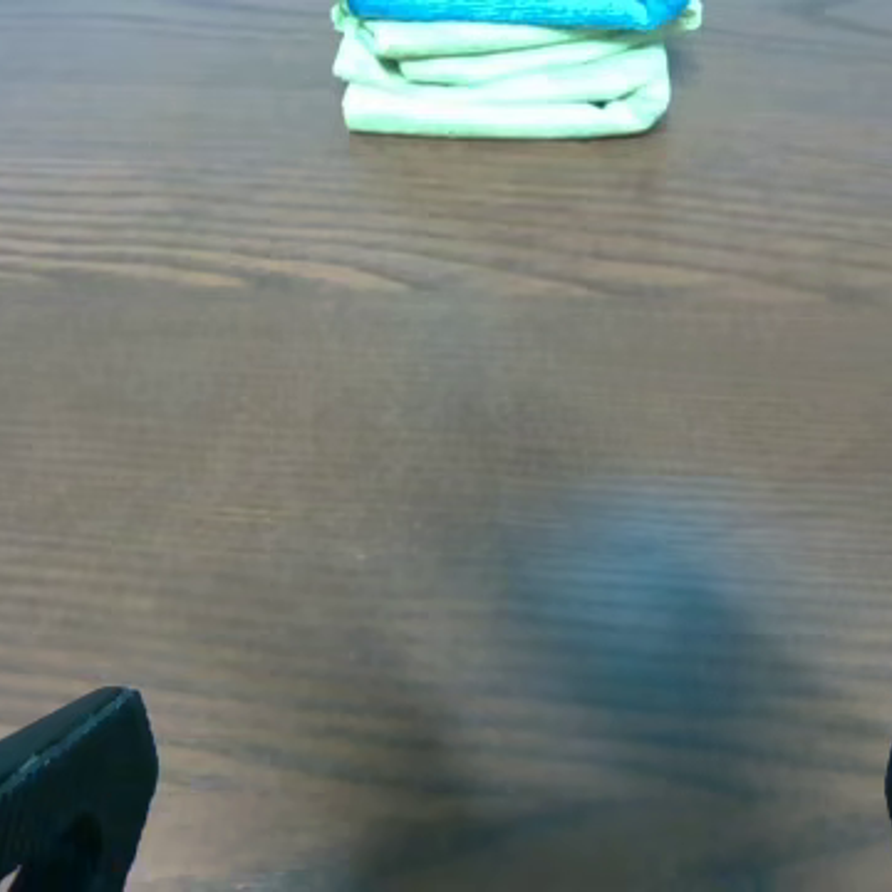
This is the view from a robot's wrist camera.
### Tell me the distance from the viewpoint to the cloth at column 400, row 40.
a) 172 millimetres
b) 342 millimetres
b)

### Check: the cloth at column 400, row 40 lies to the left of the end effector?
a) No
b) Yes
b)

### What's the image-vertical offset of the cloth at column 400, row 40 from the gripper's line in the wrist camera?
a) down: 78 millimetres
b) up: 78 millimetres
b)

